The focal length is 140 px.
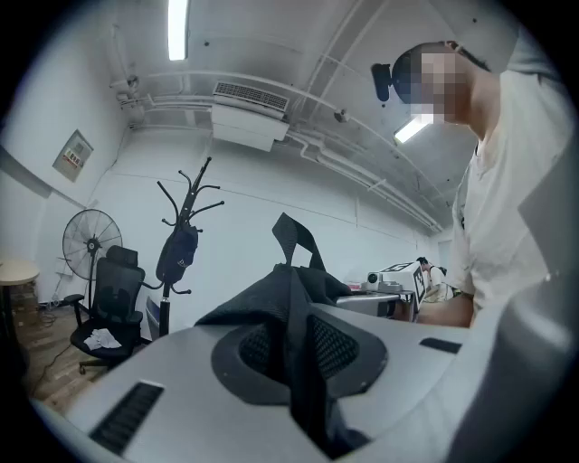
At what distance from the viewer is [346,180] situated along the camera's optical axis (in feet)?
8.04

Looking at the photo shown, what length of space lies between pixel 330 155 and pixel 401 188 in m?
2.35

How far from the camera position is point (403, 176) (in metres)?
2.59

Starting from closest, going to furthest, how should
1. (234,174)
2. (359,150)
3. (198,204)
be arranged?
1. (198,204)
2. (234,174)
3. (359,150)

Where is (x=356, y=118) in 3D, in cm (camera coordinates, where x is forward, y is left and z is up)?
(165.0, -102.8, 179.3)

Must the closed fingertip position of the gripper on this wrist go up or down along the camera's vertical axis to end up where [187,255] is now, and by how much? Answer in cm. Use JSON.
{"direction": "down", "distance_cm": 5.5}

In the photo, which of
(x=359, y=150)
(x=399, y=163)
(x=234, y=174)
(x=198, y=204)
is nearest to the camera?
(x=198, y=204)

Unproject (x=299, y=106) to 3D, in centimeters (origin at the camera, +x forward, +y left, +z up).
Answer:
(142.2, -11.3, 166.2)

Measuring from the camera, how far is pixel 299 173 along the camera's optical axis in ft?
6.86

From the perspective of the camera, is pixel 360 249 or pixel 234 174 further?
pixel 360 249

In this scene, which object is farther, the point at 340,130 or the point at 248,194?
the point at 340,130

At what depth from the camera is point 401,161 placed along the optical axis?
7.791 feet

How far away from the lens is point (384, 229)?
2544 millimetres

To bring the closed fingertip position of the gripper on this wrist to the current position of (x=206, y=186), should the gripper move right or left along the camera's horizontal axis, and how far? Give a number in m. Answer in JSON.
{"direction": "left", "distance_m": 0.513}

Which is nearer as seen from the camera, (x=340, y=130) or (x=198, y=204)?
(x=198, y=204)

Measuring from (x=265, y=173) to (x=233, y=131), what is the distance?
28.31 inches

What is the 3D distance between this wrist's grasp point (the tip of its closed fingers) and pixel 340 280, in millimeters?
2042

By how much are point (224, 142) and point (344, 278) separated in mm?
2778

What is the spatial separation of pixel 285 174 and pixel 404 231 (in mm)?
3210

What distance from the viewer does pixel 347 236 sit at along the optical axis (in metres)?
2.13

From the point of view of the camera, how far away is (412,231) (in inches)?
120.00

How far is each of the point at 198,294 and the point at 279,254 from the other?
1.05m

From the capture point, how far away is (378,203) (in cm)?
267.5

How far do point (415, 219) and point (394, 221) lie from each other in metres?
1.43

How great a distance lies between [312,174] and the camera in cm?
217.8

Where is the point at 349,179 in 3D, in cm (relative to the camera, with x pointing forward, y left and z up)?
(248.9, -115.5, 104.3)

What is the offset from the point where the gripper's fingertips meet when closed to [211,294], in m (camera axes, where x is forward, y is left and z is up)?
(1.208, 0.899, -0.643)
